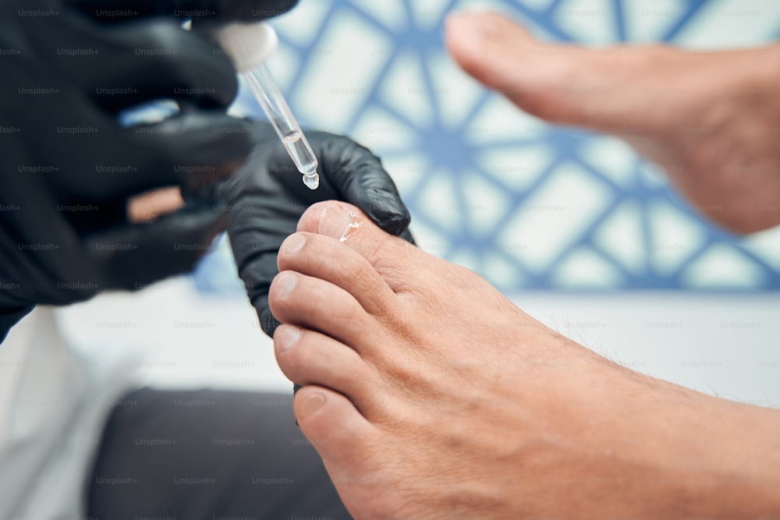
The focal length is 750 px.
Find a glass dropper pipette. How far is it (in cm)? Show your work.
Position in the image: (267, 89)
Opposite edges: (235, 23), (317, 187)
Size in the image = sqrt((317 - 235)^2 + (187 - 23)^2) = 183 px
Real size: about 8.1 cm
Distance = focal length * real size / size in the image = 750 * 8.1 / 183 = 33.2 cm
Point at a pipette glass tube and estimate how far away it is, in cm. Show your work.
Position in the image: (283, 123)
Opposite edges: (253, 68), (317, 185)
Size in the image = sqrt((317 - 253)^2 + (185 - 68)^2) = 133 px
Real size: about 6.3 cm
Distance = focal length * real size / size in the image = 750 * 6.3 / 133 = 35.5 cm
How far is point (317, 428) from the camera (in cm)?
34.2
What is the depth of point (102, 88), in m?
0.289
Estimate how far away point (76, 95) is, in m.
0.285
